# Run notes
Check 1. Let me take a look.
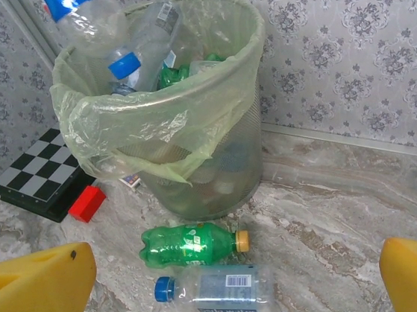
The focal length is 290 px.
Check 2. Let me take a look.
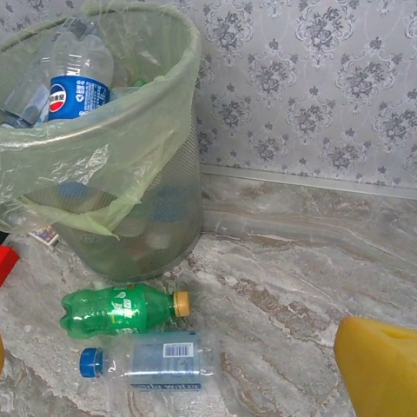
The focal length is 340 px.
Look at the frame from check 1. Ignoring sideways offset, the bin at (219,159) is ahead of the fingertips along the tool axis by 26.6 centimeters.
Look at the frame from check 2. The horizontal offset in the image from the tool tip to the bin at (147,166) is 1.5 centimeters to the left.
